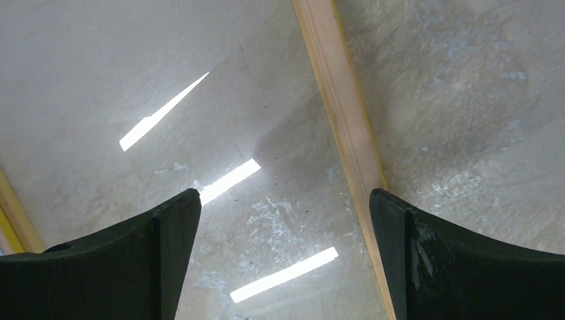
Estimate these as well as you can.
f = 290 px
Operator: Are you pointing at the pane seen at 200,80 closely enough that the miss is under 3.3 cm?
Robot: No.
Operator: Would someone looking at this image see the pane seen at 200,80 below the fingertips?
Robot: No.
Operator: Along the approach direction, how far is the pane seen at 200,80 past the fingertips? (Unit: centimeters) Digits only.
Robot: 7.6
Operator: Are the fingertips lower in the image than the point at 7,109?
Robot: Yes.
